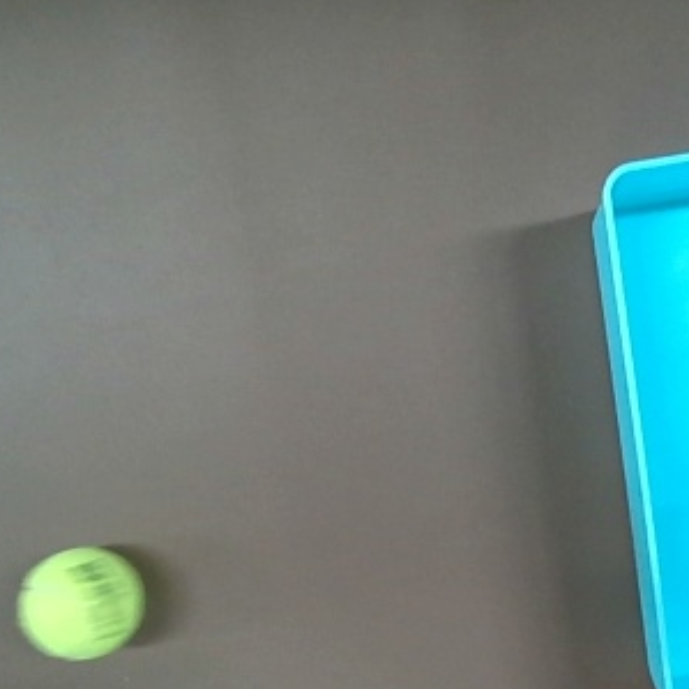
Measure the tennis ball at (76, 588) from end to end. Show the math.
True span ~ 6.6 cm
Endpoints: (69, 549), (91, 658)
Span in pixels = sqrt((91 - 69)**2 + (658 - 549)**2) = 111 px
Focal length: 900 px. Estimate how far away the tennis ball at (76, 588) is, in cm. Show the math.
Depth = focal length * true span / span in pixels = 900 * 6.6 / 111 = 53.5 cm
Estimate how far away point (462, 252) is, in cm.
53.4
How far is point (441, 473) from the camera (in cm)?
55.3
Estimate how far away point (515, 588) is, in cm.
56.3
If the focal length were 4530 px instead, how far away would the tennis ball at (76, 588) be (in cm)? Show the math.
Depth = focal length * true span / span in pixels = 4530 * 6.6 / 111 = 269.4 cm
